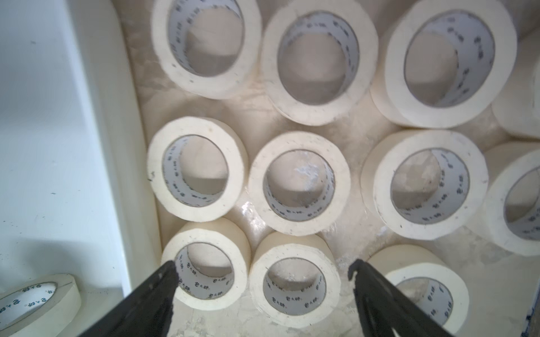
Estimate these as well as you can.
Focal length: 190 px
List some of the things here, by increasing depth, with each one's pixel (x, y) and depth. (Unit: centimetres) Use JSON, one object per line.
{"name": "masking tape roll", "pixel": [482, 33], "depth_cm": 17.8}
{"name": "masking tape roll", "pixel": [346, 21], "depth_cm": 18.1}
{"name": "masking tape roll", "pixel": [171, 20], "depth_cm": 19.6}
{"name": "masking tape roll", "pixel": [463, 184], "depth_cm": 20.9}
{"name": "masking tape roll", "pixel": [312, 218], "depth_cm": 22.4}
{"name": "masking tape roll", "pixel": [169, 185], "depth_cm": 23.1}
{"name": "masking tape roll", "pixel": [306, 306], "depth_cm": 25.6}
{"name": "masking tape roll", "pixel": [436, 289], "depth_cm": 25.7}
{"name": "masking tape roll", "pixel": [197, 290], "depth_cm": 26.5}

